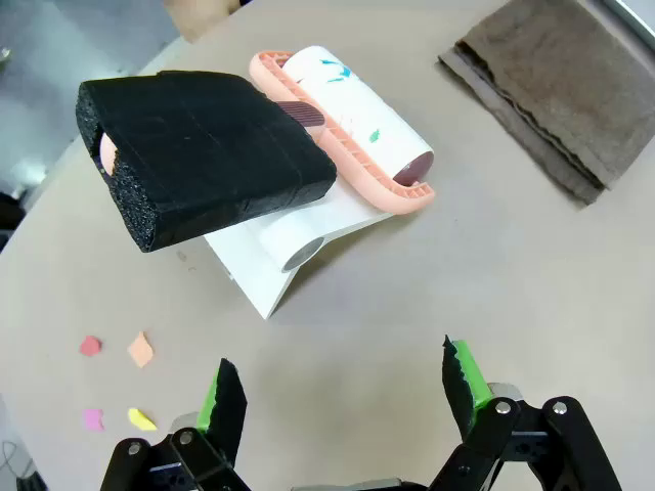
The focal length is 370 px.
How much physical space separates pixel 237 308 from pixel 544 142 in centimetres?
24.6

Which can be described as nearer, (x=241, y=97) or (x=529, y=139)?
(x=241, y=97)

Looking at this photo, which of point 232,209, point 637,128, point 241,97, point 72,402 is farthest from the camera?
point 72,402

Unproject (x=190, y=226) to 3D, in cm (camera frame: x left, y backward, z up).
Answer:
(4.3, -10.4, 1.1)

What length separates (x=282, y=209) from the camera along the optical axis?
0.15 meters

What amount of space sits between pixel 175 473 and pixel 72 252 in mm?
273

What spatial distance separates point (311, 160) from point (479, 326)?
15.4cm

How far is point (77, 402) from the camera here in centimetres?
25.6

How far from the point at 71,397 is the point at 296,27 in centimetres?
37.7

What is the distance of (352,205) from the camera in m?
0.17

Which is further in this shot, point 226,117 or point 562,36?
point 562,36

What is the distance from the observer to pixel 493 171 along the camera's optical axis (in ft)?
0.76

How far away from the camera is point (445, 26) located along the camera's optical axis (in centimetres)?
24.8

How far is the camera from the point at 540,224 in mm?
225

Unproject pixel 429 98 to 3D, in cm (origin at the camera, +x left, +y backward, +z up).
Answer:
(-6.9, -24.3, 12.0)

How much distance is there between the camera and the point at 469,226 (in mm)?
231

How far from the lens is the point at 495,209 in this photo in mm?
230

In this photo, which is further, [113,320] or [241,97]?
[113,320]

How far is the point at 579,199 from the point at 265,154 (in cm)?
22.1

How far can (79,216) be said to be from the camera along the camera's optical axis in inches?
10.68

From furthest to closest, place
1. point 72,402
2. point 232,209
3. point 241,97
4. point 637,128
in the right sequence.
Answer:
point 72,402 → point 637,128 → point 241,97 → point 232,209

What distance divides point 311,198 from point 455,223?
11.9 centimetres

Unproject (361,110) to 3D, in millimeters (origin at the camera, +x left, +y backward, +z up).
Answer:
(-15, -188, 83)
